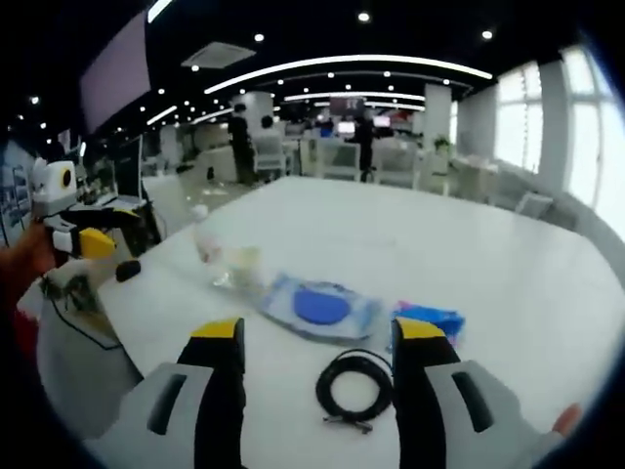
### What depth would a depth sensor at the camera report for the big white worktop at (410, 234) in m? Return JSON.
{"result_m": 0.594}

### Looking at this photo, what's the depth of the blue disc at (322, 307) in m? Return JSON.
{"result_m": 0.356}

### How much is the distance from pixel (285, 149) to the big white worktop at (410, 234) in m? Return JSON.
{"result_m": 2.601}

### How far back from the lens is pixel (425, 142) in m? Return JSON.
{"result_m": 4.617}

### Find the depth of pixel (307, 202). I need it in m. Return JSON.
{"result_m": 0.853}

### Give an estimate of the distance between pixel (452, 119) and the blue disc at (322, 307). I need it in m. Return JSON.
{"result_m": 6.187}

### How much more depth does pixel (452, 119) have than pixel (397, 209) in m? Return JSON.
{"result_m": 3.385}

